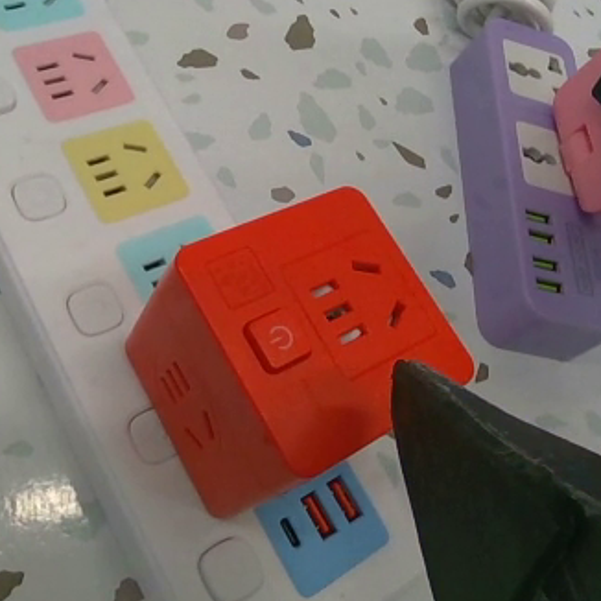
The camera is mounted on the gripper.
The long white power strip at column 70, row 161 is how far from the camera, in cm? The depth is 23.7 centimetres.
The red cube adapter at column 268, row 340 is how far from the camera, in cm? The depth is 15.9 centimetres.
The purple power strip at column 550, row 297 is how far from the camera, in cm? The depth is 27.3 centimetres.
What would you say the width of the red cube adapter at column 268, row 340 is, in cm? Somewhere near 7.9 centimetres.
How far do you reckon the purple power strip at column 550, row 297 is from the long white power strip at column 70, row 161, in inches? Looks like 7.3 inches.
